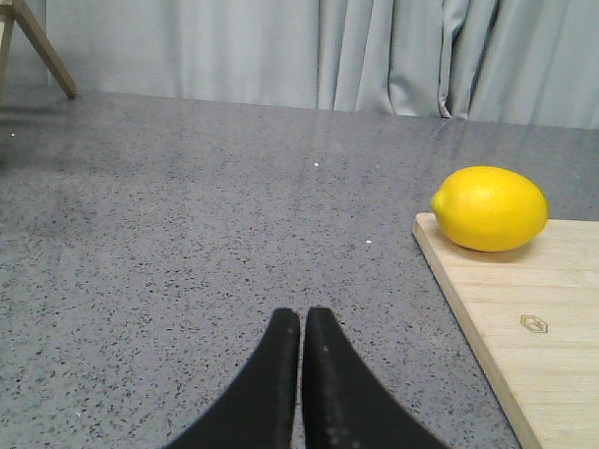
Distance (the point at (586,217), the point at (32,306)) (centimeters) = 50.1
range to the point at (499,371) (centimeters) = 28.3
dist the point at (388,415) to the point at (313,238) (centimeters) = 34.3
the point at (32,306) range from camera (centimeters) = 31.8
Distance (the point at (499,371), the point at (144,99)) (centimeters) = 58.1
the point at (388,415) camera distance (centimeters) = 7.3
